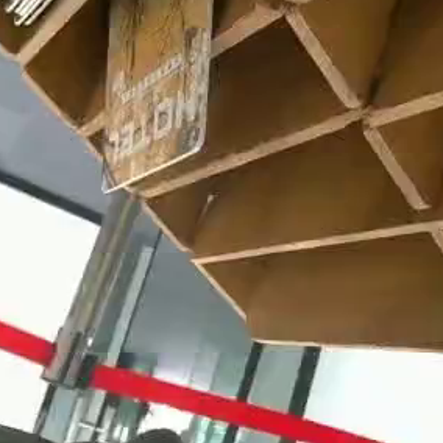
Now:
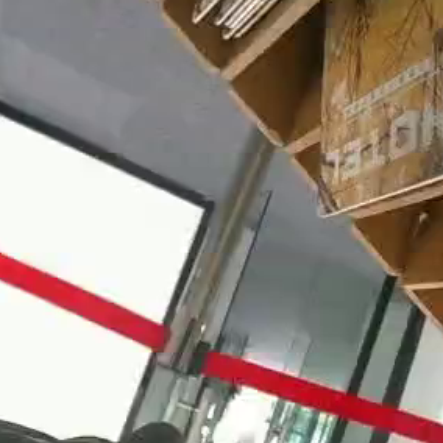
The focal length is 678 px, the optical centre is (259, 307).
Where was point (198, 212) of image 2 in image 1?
[96, 230]
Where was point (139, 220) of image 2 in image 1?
[34, 240]
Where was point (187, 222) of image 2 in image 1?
[87, 242]
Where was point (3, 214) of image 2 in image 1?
out of view
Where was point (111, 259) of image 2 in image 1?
[6, 280]
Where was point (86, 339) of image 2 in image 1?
out of view
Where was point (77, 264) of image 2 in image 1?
out of view
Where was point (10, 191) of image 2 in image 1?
out of view
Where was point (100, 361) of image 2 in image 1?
out of view
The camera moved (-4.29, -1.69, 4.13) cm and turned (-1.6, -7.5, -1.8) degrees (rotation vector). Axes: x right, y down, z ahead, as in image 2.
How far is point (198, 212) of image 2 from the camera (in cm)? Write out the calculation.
Same point in image 1: (96, 230)
Lens distortion: small
With the camera's turn undone = (96, 230) rotated by (1.6, 7.5, 1.8) degrees = (190, 209)
Disparity in x = 190 − 198 = -8 px, too small to triangulate
Depth by eye ≈ 299.5 cm
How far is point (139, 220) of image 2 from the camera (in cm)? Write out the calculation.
Same point in image 1: (34, 240)
Lens distortion: small
With the camera's turn undone = (34, 240) rotated by (1.6, 7.5, 1.8) degrees = (131, 218)
Disparity in x = 131 − 139 = -8 px, too small to triangulate
Depth by eye ≈ 290.8 cm
